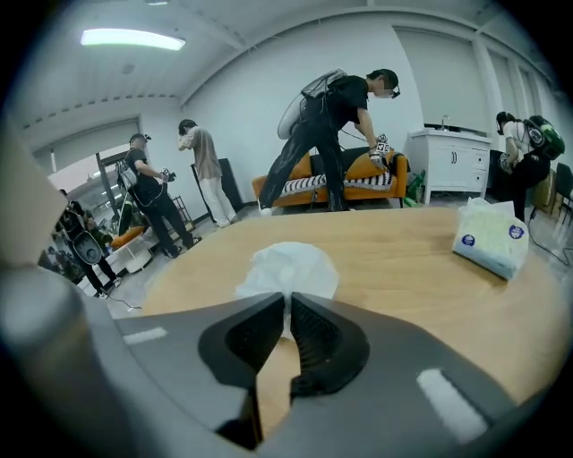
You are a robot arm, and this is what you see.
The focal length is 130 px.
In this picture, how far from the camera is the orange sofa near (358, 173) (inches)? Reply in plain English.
The depth at the orange sofa near (358, 173) is 42.9 inches.
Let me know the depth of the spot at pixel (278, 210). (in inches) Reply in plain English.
Relative to the camera, the spot at pixel (278, 210) sits at a depth of 77.1 inches.
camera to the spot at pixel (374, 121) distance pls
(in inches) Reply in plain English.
The distance from the camera to the spot at pixel (374, 121) is 48.5 inches.
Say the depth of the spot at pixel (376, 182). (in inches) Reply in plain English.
Seen from the camera, the spot at pixel (376, 182) lies at a depth of 42.1 inches.
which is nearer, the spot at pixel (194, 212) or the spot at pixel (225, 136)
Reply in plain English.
Depth-wise, of the spot at pixel (194, 212) and the spot at pixel (225, 136), the nearer is the spot at pixel (225, 136).
